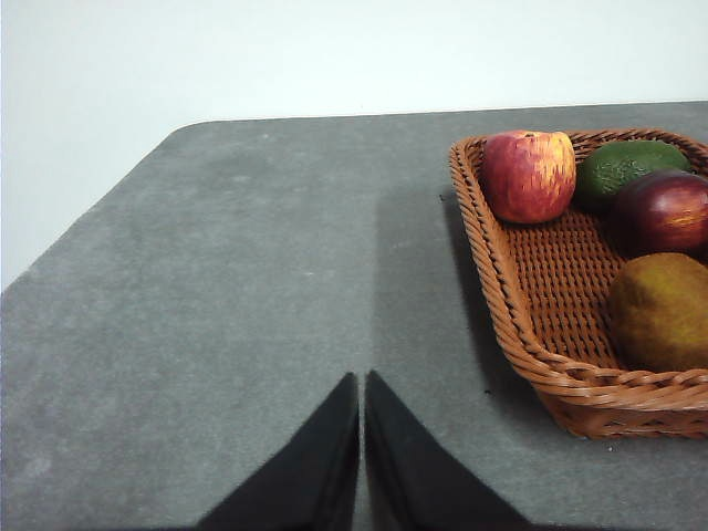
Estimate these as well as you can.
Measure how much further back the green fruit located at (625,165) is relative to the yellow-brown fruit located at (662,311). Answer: about 0.134 meters
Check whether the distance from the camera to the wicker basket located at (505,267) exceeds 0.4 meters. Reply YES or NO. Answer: NO
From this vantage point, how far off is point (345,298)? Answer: about 0.345 meters
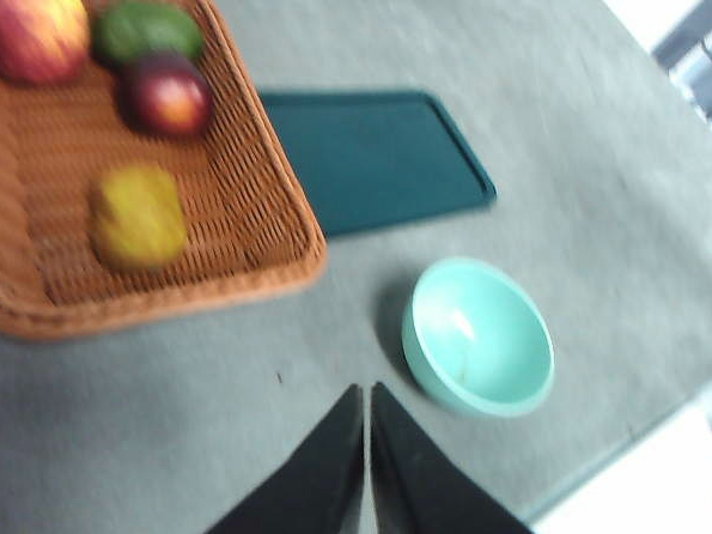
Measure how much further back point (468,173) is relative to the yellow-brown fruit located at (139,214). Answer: about 0.248 meters
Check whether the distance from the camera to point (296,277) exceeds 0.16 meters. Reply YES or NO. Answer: YES
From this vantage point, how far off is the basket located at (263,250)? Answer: about 0.387 meters
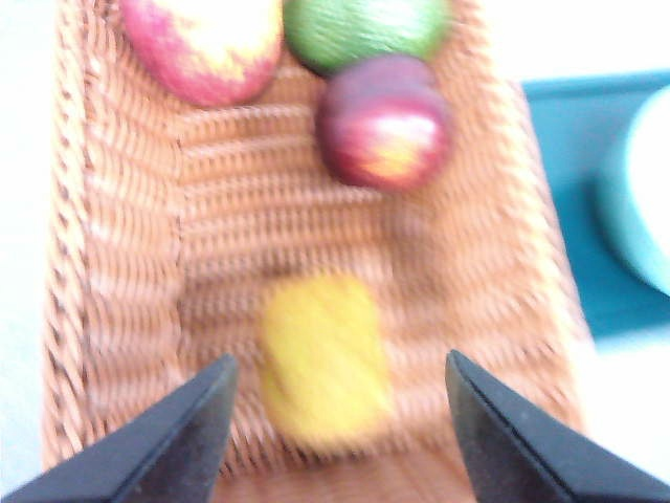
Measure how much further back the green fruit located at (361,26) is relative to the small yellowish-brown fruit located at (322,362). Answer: about 0.043 meters
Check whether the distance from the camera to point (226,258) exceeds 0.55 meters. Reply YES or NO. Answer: NO
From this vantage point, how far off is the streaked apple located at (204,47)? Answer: about 0.204 meters
